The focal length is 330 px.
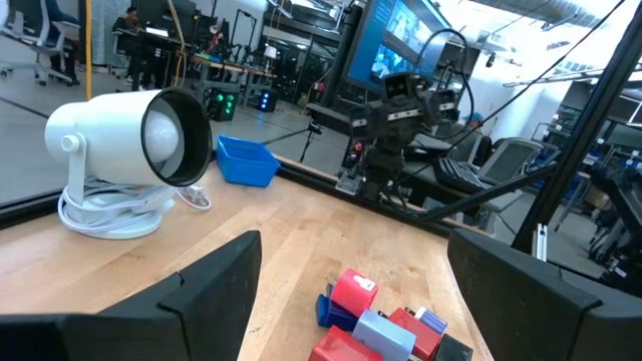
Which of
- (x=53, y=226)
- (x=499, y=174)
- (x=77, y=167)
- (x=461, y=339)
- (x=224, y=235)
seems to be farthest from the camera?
(x=499, y=174)

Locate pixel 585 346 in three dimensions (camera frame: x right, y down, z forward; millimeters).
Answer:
(47, 29, 57)

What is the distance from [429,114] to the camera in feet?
1.694

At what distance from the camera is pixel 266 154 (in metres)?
0.743

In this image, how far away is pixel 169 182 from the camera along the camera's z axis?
1.135 ft

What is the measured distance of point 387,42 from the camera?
47.19 inches

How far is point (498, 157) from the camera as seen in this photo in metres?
1.558

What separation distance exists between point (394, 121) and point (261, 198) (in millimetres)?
284

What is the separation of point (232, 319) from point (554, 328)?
0.071m

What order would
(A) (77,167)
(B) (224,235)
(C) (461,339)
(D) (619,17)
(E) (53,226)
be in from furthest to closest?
(D) (619,17), (B) (224,235), (C) (461,339), (E) (53,226), (A) (77,167)

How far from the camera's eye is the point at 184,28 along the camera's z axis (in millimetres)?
3601

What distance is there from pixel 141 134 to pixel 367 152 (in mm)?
508

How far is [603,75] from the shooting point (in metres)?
0.611

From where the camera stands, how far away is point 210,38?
152.18 inches

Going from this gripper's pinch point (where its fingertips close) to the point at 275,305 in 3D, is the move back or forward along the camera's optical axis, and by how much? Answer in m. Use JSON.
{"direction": "forward", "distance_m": 0.246}

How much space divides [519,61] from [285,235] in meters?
4.700

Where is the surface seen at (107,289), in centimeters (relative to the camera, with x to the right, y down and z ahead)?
(-20.3, 9.9, 30.3)

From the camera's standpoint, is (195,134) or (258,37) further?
(258,37)

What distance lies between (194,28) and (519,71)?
399.0cm

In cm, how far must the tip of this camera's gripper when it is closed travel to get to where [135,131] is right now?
28.3

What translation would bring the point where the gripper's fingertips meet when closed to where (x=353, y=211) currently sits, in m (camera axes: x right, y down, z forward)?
(0.056, 0.040, 0.606)

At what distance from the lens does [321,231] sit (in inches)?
22.40

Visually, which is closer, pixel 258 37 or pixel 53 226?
pixel 53 226

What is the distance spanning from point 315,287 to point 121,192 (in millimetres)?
270

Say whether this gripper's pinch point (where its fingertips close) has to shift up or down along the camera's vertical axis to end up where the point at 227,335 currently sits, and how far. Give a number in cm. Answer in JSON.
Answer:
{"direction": "down", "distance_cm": 1.8}

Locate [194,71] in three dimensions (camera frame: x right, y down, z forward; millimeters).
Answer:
(-1550, -1348, 3878)

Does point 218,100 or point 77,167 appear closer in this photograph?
point 77,167
